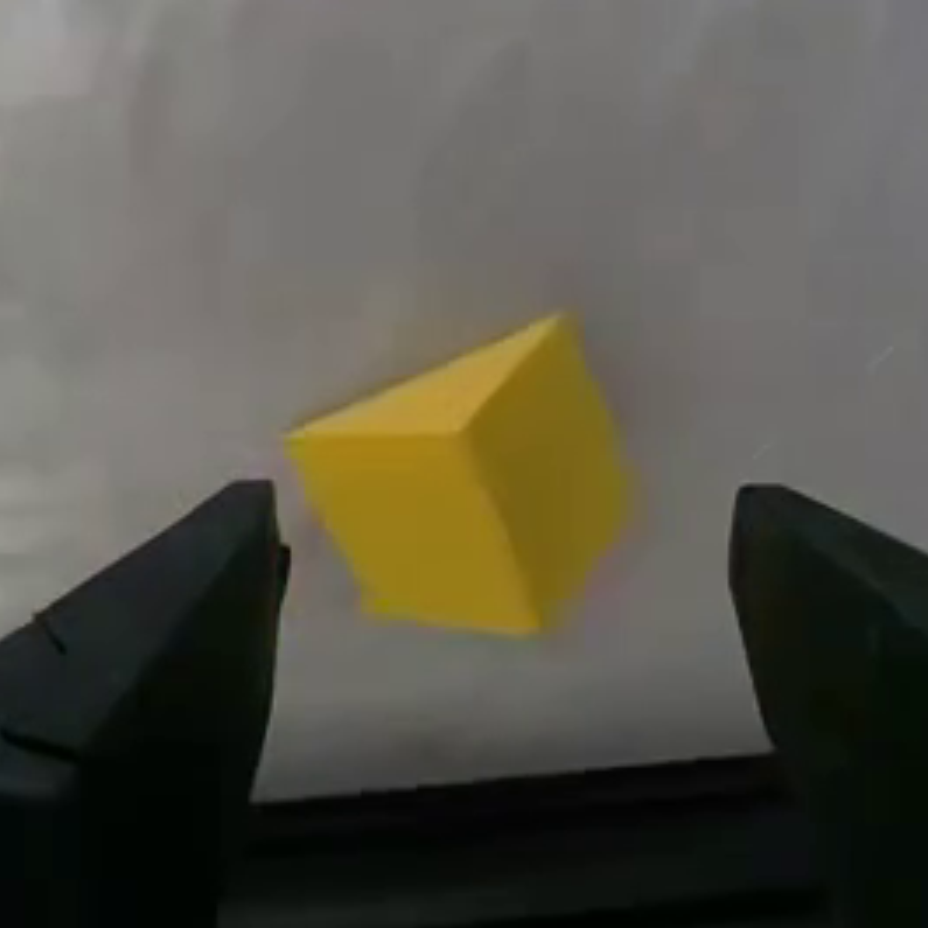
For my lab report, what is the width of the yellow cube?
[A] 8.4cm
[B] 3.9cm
B
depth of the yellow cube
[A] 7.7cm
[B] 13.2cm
B
